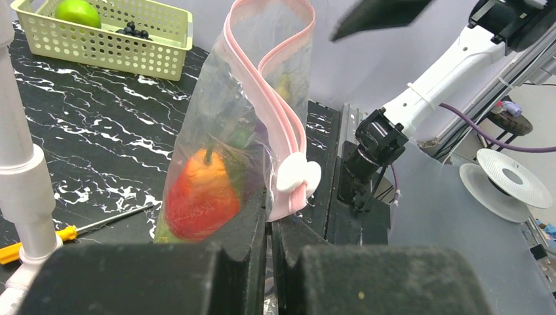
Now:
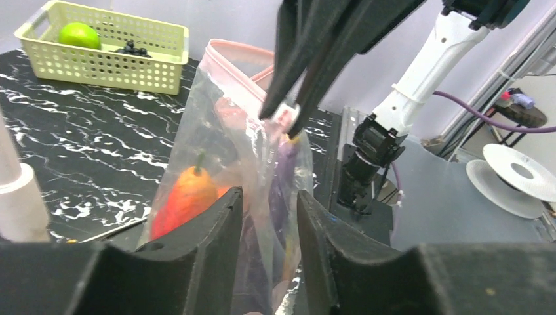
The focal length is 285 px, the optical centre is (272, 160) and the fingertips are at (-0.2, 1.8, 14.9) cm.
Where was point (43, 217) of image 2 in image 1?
[51, 201]
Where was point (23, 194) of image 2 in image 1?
[33, 176]
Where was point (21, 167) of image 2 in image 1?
[34, 147]
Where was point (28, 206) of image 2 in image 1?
[38, 189]
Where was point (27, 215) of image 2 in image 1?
[36, 198]
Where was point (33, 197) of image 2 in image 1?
[44, 180]
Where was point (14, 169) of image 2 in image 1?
[27, 149]
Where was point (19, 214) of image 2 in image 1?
[28, 197]
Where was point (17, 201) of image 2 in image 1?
[27, 183]
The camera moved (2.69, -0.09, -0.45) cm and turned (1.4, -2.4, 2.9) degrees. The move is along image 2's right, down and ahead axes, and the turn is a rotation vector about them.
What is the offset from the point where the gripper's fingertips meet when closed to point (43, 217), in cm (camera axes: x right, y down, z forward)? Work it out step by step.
Match in image 1: (51, 201)
Lens distortion: small
With the camera's turn undone = (51, 201) rotated by (-1.4, 2.4, -2.9) degrees = (71, 217)
Disparity in x = 71 - 43 = 28 px
Pixels from centre = 71 - 272 = -201 px
Depth = (focal length * move right - pixels from centre * move ahead) / disparity = (285 * 2.69 - (-201) * (-0.45)) / 28 = (766.65 - 90.45) / 28 = 676.2 / 28 = 24.2 cm
Right of the camera: about -19.9 cm
Down from the camera: about 4.9 cm
Offset = (right, down, depth) - fingertips = (-19.9, 4.9, 24.2) - (-0.2, 1.8, 14.9) = (-19.7, 3.1, 9.3) cm
Would closing now pinch that exact spot? no
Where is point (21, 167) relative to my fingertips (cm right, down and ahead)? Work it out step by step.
Match in image 1: (34, 147)
Lens distortion: small
With the camera's turn undone = (34, 147) rotated by (-1.4, 2.4, -2.9) degrees = (53, 166)
Disparity in x = 53 - 21 = 32 px
Pixels from centre = 53 - 272 = -219 px
Depth = (focal length * move right - pixels from centre * move ahead) / disparity = (285 * 2.69 - (-219) * (-0.45)) / 32 = (766.65 - 98.55) / 32 = 668.1 / 32 = 20.9 cm
Right of the camera: about -18.8 cm
Down from the camera: about 0.5 cm
Offset = (right, down, depth) - fingertips = (-18.8, 0.5, 20.9) - (-0.2, 1.8, 14.9) = (-18.6, -1.3, 6.0) cm
Would closing now pinch that exact spot? no
